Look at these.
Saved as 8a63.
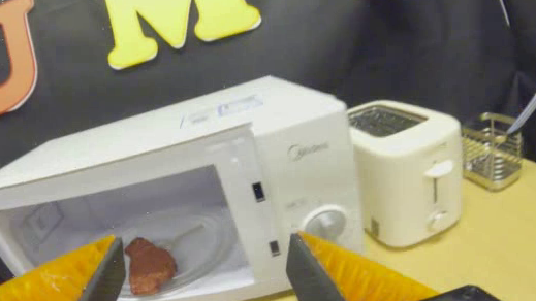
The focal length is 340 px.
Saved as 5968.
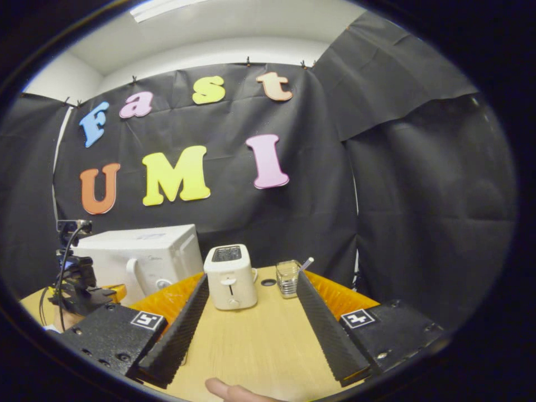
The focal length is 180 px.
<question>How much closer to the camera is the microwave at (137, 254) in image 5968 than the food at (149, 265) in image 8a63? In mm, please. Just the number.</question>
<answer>87</answer>
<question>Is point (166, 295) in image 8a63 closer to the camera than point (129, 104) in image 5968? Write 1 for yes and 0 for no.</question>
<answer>1</answer>
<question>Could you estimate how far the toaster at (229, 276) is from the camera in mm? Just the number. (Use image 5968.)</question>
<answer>403</answer>
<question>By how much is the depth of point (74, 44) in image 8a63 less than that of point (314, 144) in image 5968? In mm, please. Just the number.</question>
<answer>269</answer>
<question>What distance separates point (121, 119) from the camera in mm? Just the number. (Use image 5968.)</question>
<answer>667</answer>
